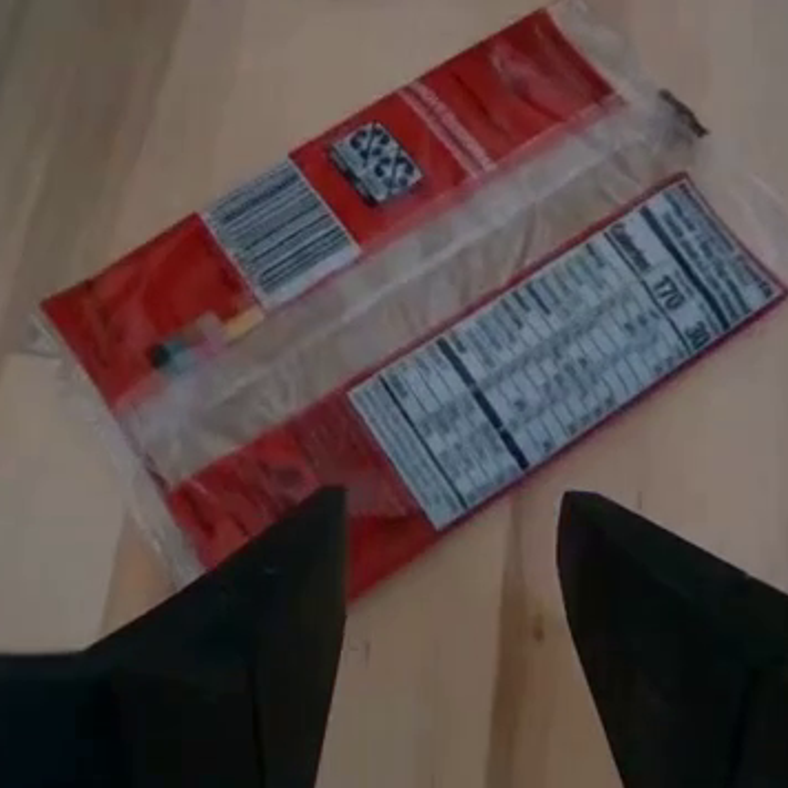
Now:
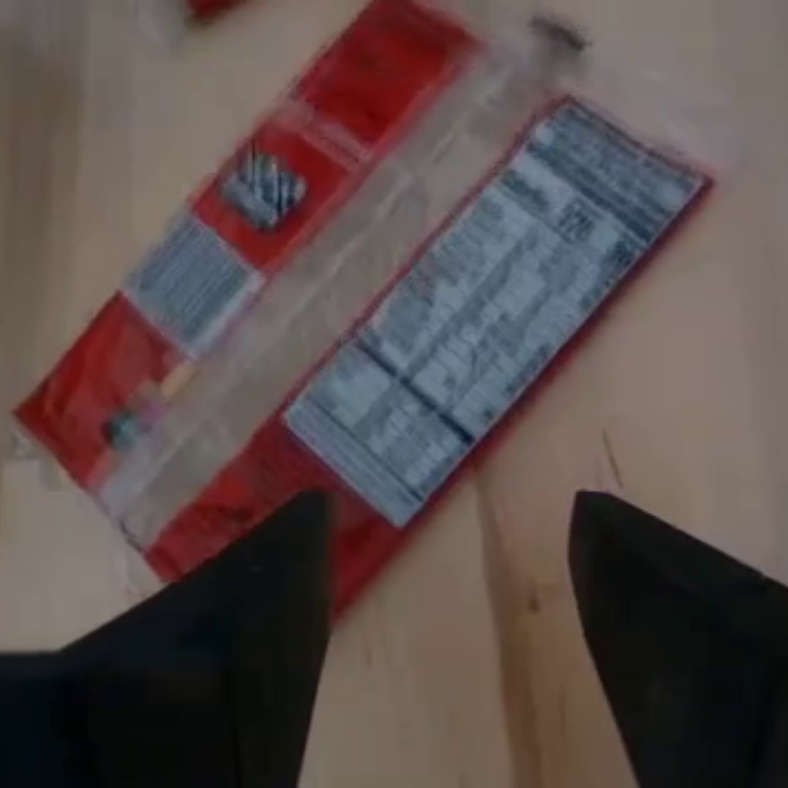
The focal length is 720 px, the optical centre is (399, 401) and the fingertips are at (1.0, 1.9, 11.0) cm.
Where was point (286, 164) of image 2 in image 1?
[406, 147]
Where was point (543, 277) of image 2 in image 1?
[628, 334]
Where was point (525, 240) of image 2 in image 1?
[620, 294]
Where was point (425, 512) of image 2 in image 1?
[463, 521]
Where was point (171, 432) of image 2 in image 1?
[226, 375]
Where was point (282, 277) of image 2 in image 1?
[380, 254]
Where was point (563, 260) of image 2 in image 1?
[650, 323]
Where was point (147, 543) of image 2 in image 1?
[172, 480]
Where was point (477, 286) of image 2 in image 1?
[565, 323]
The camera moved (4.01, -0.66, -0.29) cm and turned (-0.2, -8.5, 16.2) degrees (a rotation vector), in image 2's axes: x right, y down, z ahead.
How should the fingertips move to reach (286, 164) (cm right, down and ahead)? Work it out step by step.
Match in image 1: (406, 147)
Lens distortion: small
With the camera's turn undone = (406, 147) rotated by (0.2, 8.5, -16.2) degrees = (440, 136)
Shift in x = 440 - 286 = 154 px
Pixels from centre = 440 - 399 = 41 px
Depth = (focal length × move right - pixels from centre × move ahead) / shift = (720 × 4.01 - 41 × (-0.29)) / 154 = (2887.2 - (-11.89)) / 154 = 2899.09 / 154 = 18.8 cm
Right of the camera = (x - centre x) × depth / focal length = (286 - 399) × 18.8 / 720 = -3.0 cm
Down from the camera = (y - centre y) × depth / focal length = (164 - 401) × 18.8 / 720 = -6.2 cm
From the fingertips = (right, down, depth) - fingertips = (-3.0, -6.2, 18.8) - (1.0, 1.9, 11.0) = (-4.0, -8.1, 7.8) cm
Between the fingers? no
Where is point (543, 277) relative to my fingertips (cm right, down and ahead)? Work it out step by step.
Match in image 1: (628, 334)
Lens distortion: small
With the camera's turn undone = (628, 334) rotated by (0.2, 8.5, -16.2) degrees = (720, 247)
Shift in x = 720 - 543 = 177 px
Pixels from centre = 720 - 399 = 321 px
Depth = (focal length × move right - pixels from centre × move ahead) / shift = (720 × 4.01 - 321 × (-0.29)) / 177 = (2887.2 - (-93.09)) / 177 = 2980.29 / 177 = 16.8 cm
Right of the camera = (x - centre x) × depth / focal length = (543 - 399) × 16.8 / 720 = 3.4 cm
Down from the camera = (y - centre y) × depth / focal length = (277 - 401) × 16.8 / 720 = -2.9 cm
From the fingertips = (right, down, depth) - fingertips = (3.4, -2.9, 16.8) - (1.0, 1.9, 11.0) = (2.4, -4.8, 5.8) cm
Between the fingers? no
